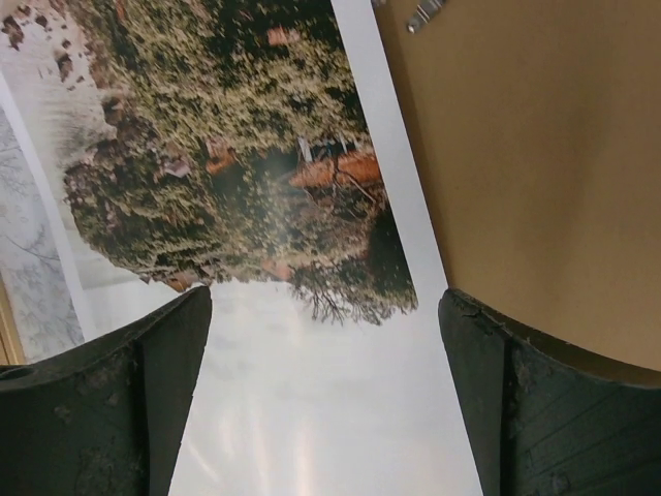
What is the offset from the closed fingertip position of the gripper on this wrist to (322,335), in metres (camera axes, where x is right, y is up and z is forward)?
(-0.002, -0.035, 0.098)

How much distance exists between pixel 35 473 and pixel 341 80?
186 mm

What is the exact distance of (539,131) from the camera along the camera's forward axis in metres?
0.17

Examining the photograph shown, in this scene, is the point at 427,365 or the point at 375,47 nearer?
the point at 375,47

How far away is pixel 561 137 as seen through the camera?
172 millimetres

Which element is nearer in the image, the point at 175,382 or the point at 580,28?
the point at 175,382

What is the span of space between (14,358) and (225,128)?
0.37 metres

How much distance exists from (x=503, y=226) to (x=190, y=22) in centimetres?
19.8

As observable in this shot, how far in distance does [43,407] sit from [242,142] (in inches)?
7.33

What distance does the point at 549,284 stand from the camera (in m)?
0.19

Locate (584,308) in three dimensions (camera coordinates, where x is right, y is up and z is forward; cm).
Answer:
(11.8, -2.7, 18.5)

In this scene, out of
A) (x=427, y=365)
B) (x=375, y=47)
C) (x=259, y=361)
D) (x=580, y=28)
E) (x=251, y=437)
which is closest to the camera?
(x=580, y=28)

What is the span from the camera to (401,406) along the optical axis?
0.24m

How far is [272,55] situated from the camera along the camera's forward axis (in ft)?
0.68

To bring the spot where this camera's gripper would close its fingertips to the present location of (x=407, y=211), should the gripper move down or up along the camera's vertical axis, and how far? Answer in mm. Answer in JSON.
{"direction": "up", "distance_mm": 37}

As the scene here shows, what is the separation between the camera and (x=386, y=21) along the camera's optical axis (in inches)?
7.39

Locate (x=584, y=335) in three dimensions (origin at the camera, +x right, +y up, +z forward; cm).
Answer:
(12.0, -4.0, 18.8)

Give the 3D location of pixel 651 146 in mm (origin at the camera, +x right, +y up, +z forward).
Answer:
(129, 41, 160)

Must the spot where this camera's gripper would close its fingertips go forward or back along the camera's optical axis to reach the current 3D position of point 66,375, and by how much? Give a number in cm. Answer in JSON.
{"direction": "back", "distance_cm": 7.6}

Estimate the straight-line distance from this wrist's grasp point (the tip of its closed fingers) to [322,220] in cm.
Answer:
8.1

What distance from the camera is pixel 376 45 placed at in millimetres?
190

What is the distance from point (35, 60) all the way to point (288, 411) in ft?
1.03

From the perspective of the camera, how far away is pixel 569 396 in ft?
0.23

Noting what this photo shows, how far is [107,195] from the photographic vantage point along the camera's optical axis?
29.4cm

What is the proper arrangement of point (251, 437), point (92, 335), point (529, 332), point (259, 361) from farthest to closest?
point (92, 335), point (251, 437), point (259, 361), point (529, 332)

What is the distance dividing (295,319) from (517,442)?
0.571 ft

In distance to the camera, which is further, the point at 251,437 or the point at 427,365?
the point at 251,437
